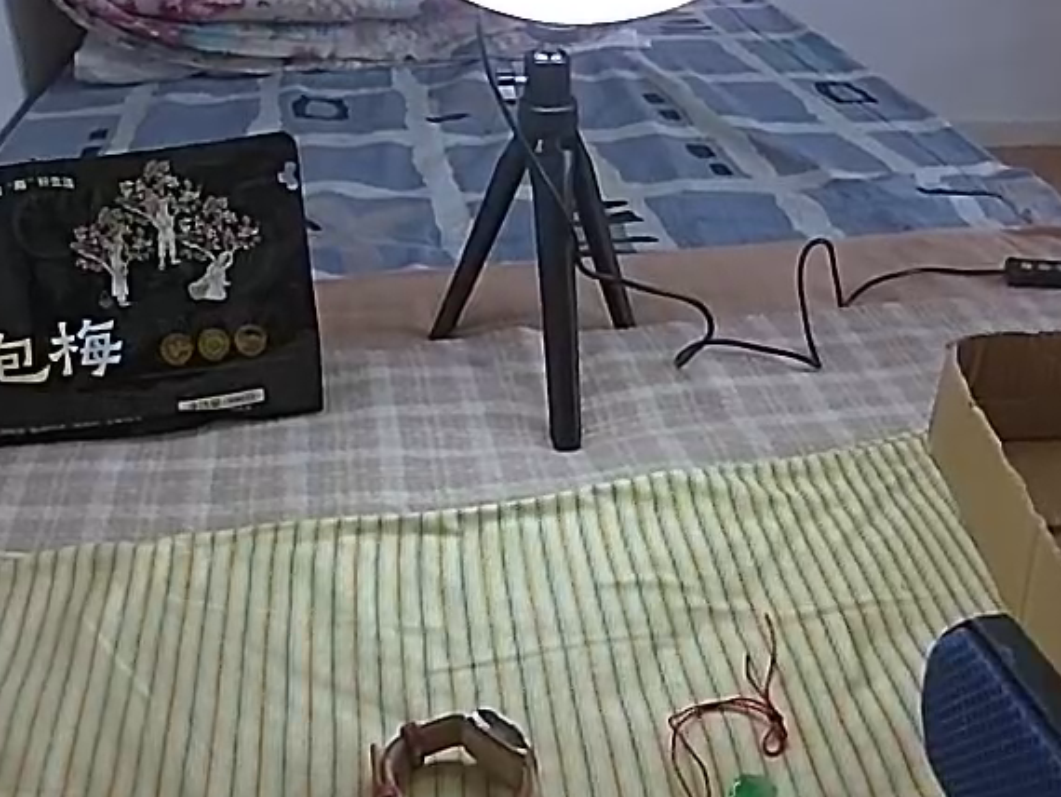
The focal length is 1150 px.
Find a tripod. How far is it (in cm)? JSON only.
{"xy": [564, 202], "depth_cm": 59.3}
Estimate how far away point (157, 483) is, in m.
0.56
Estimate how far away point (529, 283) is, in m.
0.75
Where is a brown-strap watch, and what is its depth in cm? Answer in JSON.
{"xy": [492, 740], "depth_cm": 38.2}
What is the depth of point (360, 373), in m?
0.66
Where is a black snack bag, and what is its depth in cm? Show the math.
Location: (79, 295)
Opposite edges: (79, 158), (112, 434)
Size in the image = √((112 - 79)² + (434 - 158)²) = 278 px
Actual size ≈ 14.5 cm
Depth = focal length · actual size / size in the image = 1150 · 14.5 / 278 = 60.0 cm
